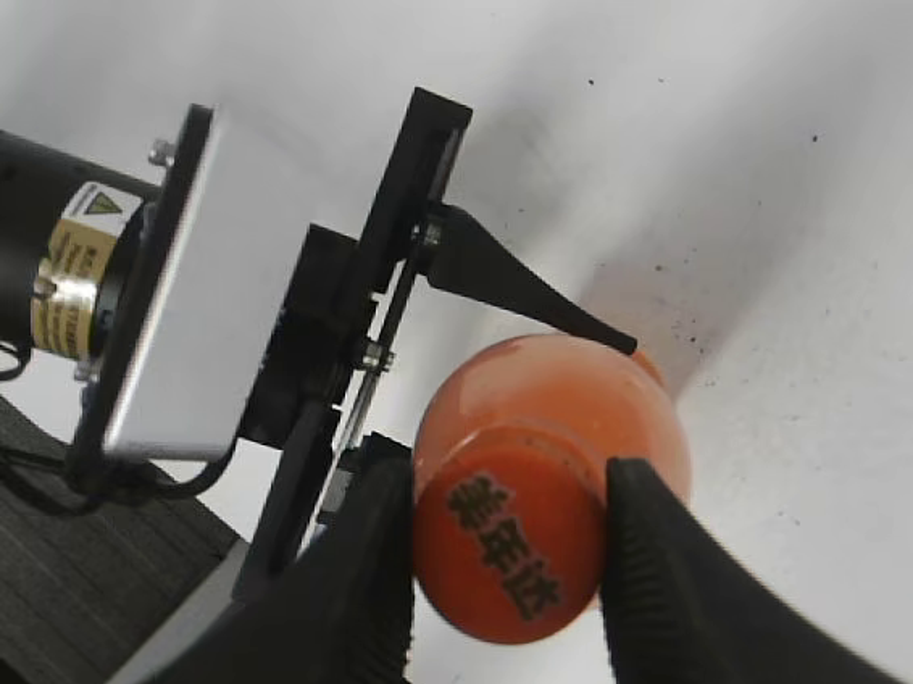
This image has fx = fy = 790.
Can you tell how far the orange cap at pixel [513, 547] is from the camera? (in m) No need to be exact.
About 0.11 m
